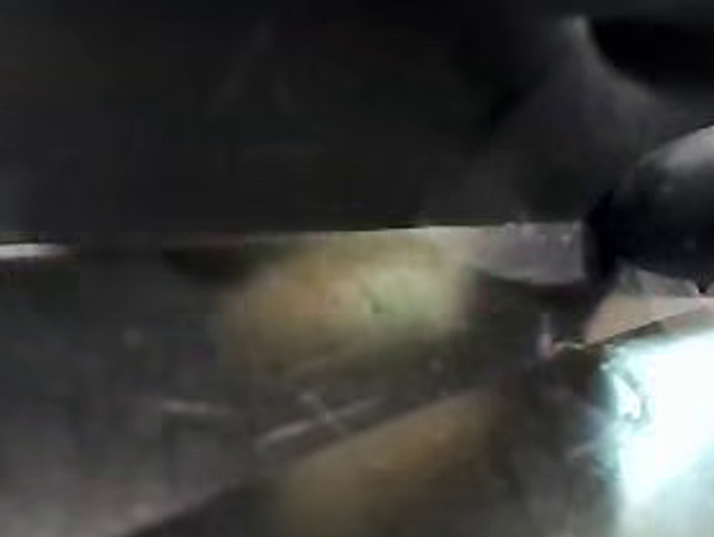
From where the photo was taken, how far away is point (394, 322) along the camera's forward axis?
100 mm

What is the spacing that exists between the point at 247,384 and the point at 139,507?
20 millimetres

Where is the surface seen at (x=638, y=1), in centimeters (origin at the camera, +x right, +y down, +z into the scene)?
(2.3, -2.2, 6.5)

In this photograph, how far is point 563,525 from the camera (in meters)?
0.087

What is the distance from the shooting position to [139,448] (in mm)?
64

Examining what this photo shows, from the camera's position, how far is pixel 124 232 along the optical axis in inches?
3.28

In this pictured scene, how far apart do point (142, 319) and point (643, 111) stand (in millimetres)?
76

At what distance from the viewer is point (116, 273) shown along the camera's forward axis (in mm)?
80

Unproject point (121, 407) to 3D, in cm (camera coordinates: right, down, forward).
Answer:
(-2.0, 1.2, 6.7)

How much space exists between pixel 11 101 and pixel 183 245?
0.99 inches

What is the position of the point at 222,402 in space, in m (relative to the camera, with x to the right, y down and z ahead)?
(-0.013, 0.013, 0.073)

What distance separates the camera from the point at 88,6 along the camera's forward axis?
6.8cm

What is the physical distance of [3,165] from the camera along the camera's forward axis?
0.238 ft

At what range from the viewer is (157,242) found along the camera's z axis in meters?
0.087

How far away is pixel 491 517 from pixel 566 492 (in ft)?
0.050

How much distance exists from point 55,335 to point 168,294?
0.045 feet

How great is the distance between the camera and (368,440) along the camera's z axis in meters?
0.080
